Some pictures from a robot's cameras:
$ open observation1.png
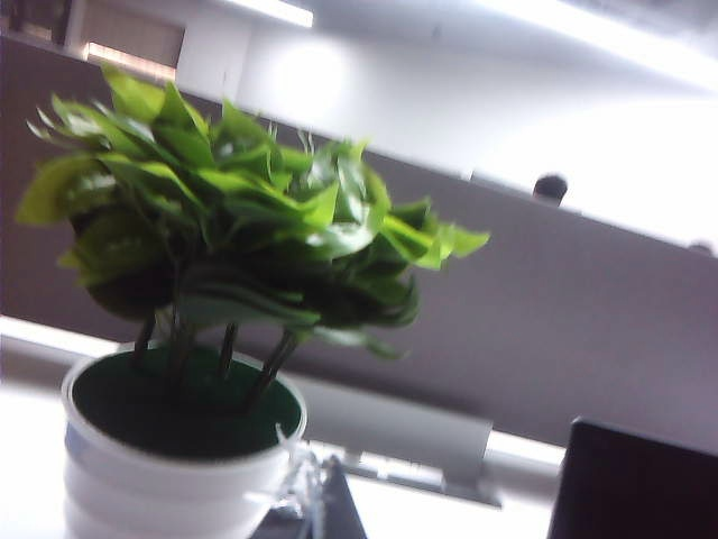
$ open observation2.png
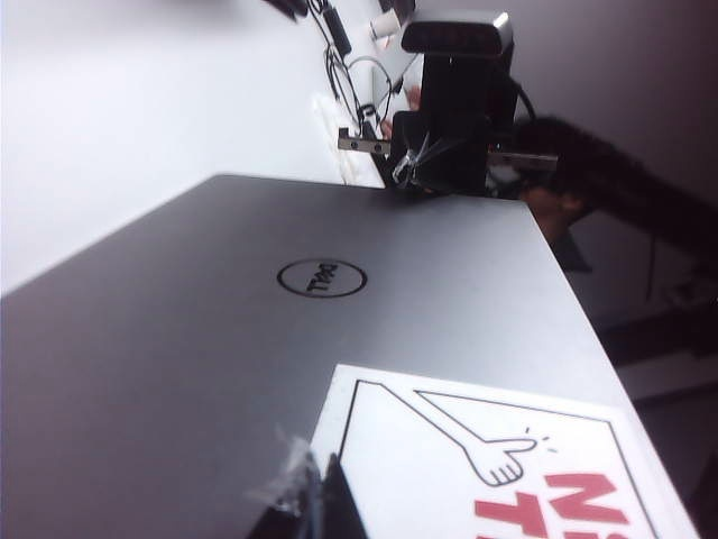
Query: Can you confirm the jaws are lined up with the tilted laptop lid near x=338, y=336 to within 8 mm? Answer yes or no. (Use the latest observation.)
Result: No.
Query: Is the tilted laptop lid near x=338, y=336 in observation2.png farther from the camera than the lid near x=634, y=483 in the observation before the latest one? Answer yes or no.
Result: No.
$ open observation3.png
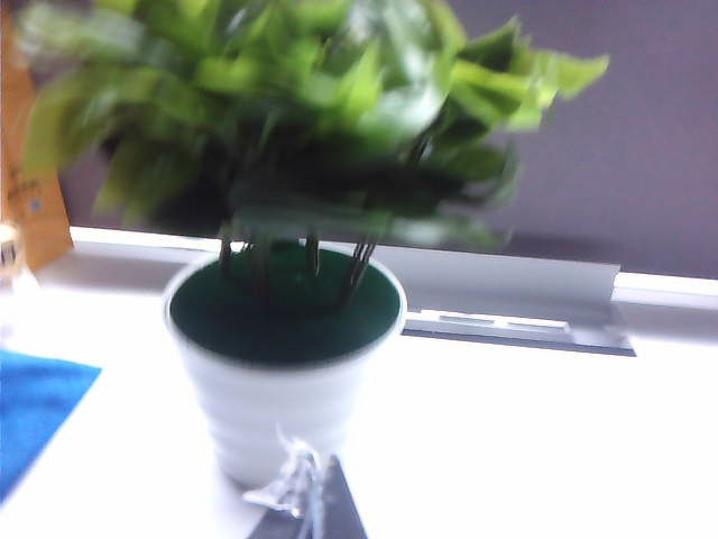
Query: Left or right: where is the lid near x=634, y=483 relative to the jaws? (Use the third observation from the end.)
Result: Right.
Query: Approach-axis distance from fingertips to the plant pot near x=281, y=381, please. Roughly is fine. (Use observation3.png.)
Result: 151 mm.
